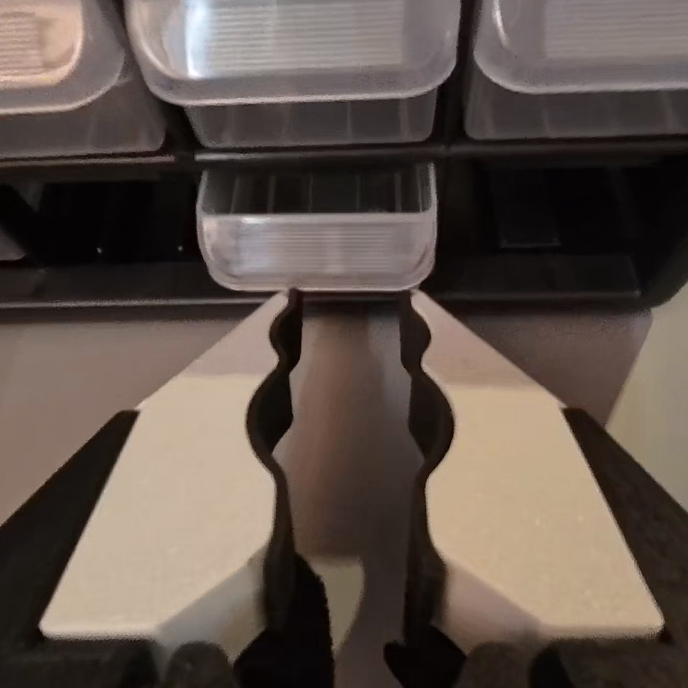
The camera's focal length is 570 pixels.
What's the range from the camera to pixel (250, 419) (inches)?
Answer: 3.6 in
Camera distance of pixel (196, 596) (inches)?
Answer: 2.6 in
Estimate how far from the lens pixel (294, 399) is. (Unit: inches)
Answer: 7.0 in
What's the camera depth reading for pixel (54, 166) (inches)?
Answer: 5.4 in
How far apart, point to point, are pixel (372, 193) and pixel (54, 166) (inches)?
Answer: 2.9 in
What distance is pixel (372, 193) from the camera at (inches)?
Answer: 5.2 in
